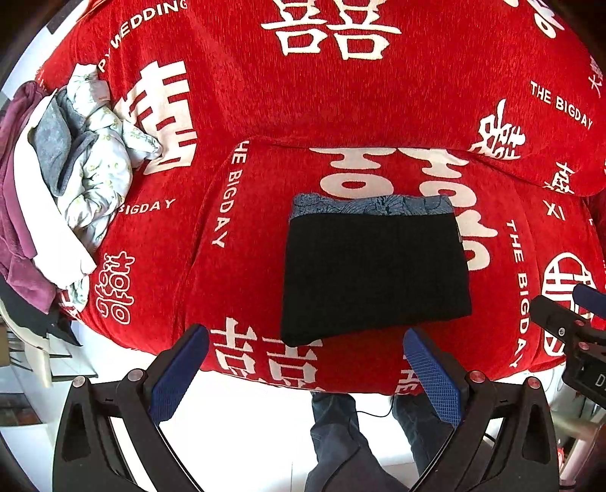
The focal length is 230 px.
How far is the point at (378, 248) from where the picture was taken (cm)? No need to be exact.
About 32 centimeters.
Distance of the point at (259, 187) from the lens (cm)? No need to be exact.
About 47 centimeters.
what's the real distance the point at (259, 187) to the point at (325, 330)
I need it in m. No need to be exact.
About 0.32 meters.
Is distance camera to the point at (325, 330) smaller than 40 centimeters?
Yes.
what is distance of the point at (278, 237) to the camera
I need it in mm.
About 423 millimeters.
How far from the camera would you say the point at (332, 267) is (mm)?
About 317 millimeters.
